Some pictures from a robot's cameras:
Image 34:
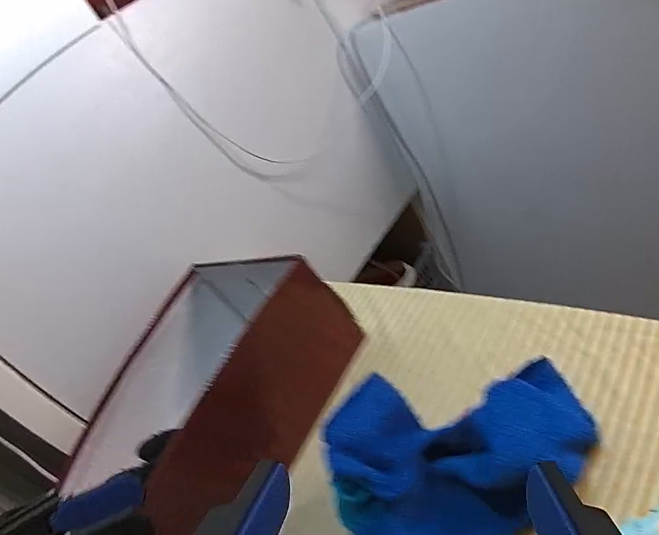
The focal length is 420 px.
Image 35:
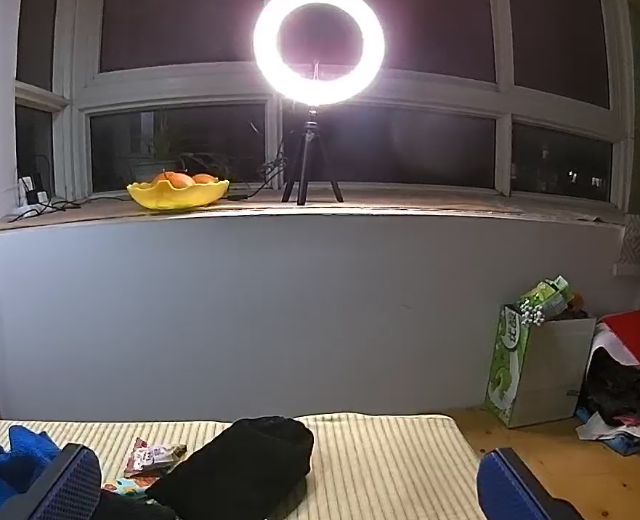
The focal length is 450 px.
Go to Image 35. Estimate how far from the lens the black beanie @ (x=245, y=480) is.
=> 33.7 cm
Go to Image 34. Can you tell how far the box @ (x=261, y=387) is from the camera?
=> 27.9 cm
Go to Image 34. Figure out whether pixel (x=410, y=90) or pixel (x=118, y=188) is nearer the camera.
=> pixel (x=118, y=188)
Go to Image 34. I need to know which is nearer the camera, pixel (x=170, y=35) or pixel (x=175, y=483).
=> pixel (x=175, y=483)
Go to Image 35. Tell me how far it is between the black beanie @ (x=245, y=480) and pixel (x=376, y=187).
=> 138.8 cm
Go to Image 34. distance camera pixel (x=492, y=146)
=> 59.5 cm
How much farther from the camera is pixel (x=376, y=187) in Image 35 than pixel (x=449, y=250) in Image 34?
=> 79.6 cm
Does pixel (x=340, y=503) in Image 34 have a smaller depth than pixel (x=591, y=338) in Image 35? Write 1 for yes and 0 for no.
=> 1
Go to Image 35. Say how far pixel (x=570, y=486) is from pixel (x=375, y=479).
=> 53.5 cm
